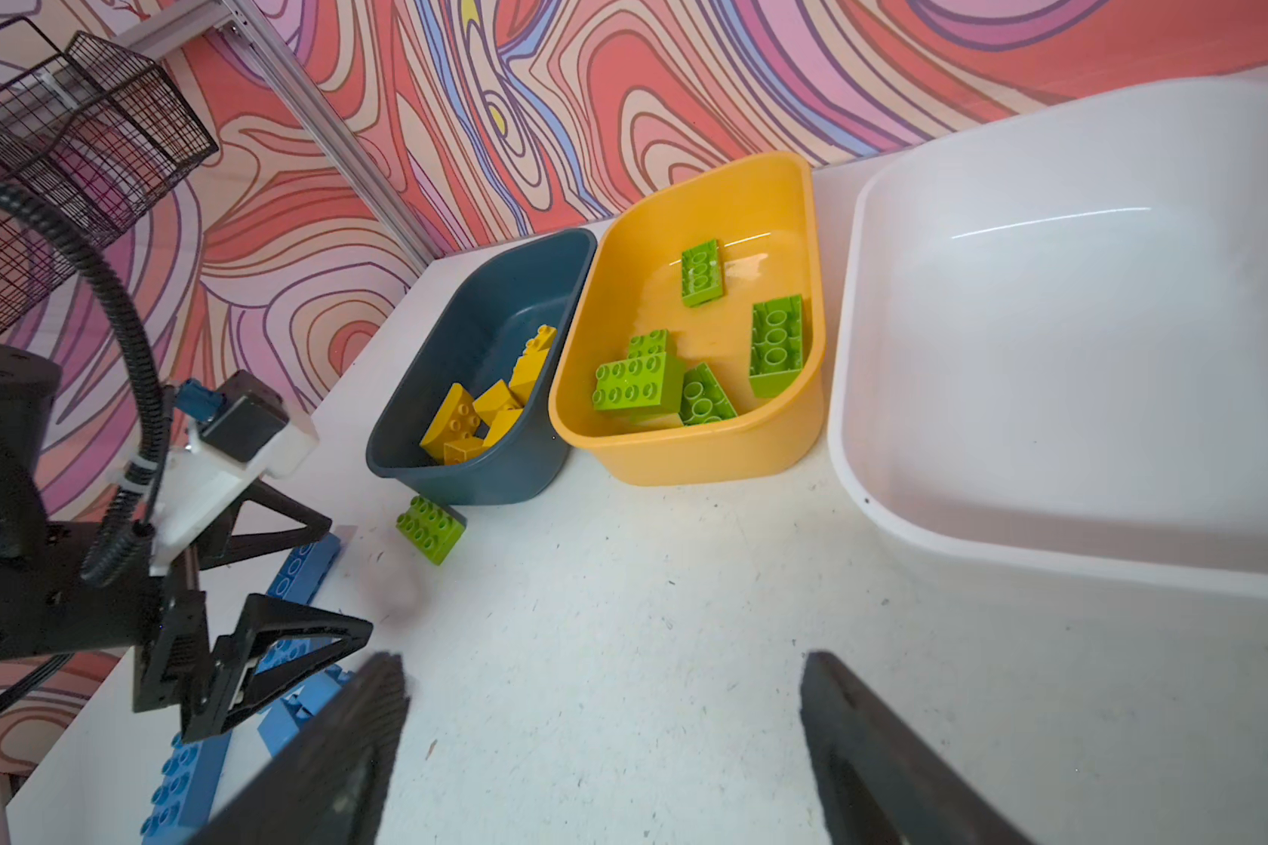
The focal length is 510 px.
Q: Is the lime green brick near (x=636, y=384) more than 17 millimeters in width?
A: Yes.
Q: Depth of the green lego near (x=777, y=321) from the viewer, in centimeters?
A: It's about 33.4 centimeters away.
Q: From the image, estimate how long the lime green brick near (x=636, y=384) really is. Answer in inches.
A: Roughly 2.3 inches at its longest.
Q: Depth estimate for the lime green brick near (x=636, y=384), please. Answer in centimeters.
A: Estimated at 33.1 centimeters.
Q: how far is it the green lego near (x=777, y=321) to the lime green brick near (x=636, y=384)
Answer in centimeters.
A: Roughly 10.1 centimeters.
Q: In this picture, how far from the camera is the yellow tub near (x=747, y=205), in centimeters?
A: About 40.9 centimeters from the camera.
